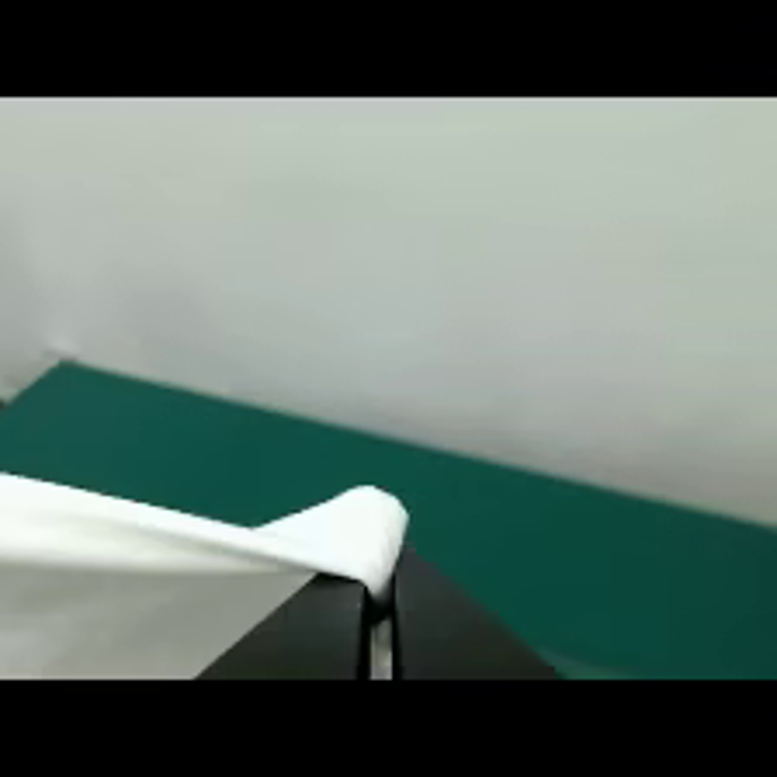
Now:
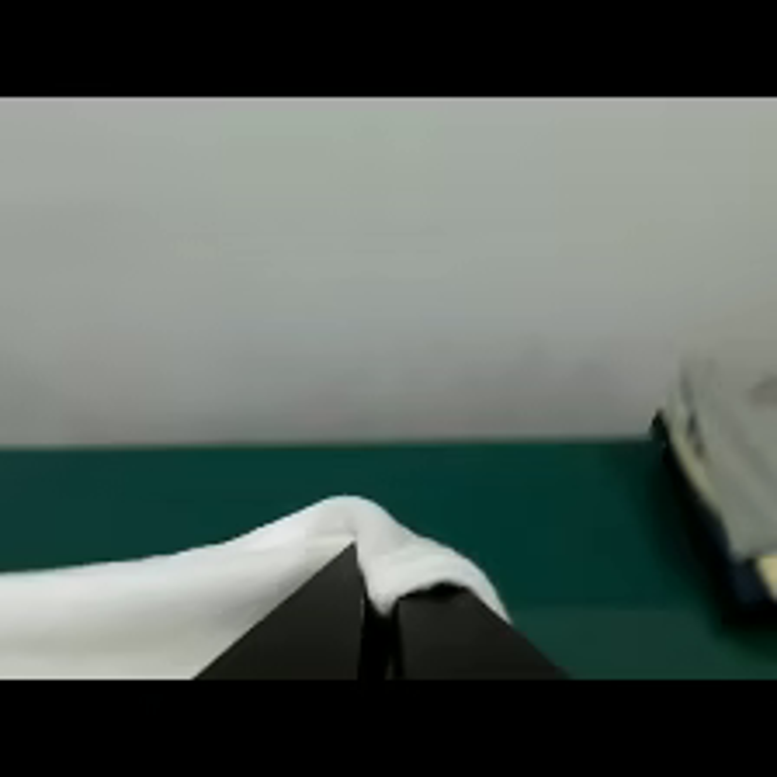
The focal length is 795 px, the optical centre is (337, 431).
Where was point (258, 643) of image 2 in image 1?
on the gripper
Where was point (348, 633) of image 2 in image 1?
on the gripper
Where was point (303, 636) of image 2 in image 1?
on the gripper
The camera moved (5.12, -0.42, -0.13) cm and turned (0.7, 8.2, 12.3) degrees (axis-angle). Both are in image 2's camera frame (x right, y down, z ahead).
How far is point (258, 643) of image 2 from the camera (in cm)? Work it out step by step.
Match in image 1: it moves with the camera, so can't triangulate
Estimated depth: about 11.1 cm
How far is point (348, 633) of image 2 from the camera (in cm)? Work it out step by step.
Match in image 1: it moves with the camera, so can't triangulate
Estimated depth: about 11.6 cm
